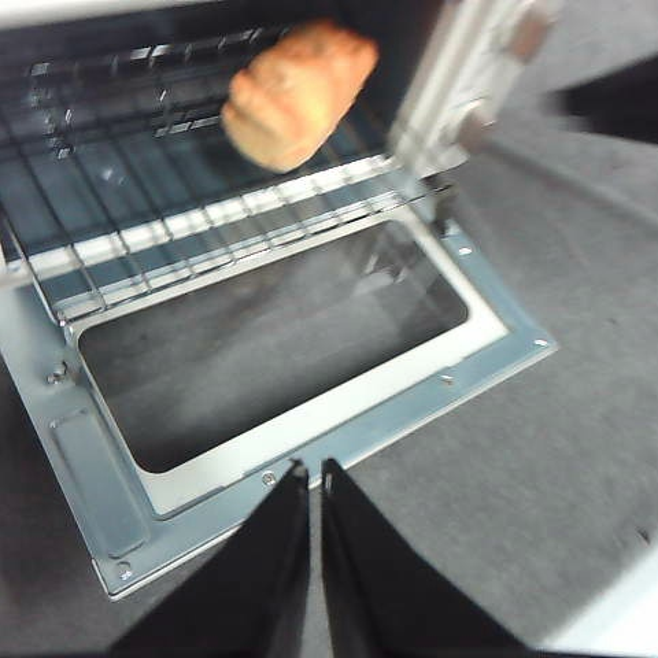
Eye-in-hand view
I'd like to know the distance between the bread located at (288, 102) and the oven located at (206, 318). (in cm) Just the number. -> 13.8
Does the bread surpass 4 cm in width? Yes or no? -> Yes.
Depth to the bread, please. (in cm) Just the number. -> 34.4
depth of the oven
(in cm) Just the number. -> 39.0
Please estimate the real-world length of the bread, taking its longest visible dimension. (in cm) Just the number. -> 8.8
